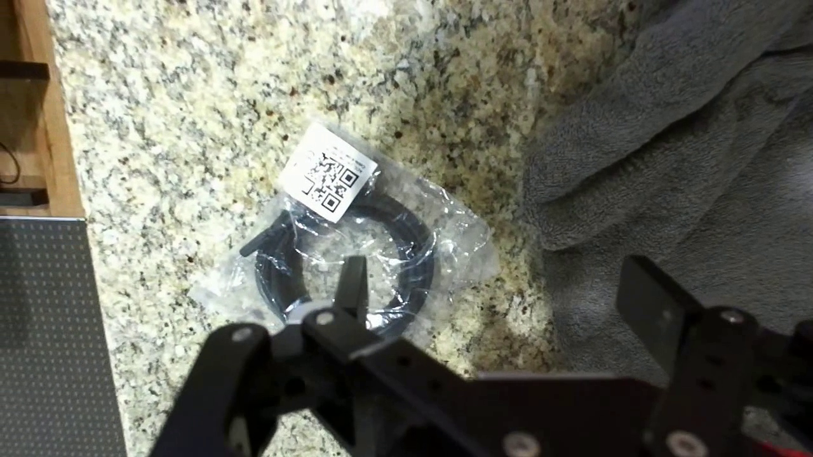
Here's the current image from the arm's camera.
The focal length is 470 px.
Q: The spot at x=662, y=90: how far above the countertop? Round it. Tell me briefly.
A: Its height is 6 cm.
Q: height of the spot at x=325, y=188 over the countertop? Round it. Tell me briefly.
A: It's 4 cm up.
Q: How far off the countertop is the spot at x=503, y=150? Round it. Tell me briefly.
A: Its height is 0 cm.
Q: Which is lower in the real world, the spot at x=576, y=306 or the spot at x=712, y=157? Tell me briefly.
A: The spot at x=576, y=306 is lower.
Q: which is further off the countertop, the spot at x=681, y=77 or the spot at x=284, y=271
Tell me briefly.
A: It's the spot at x=681, y=77.
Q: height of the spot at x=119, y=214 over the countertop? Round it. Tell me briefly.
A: It's 0 cm up.
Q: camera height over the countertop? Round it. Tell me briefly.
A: The camera is at 34 cm.
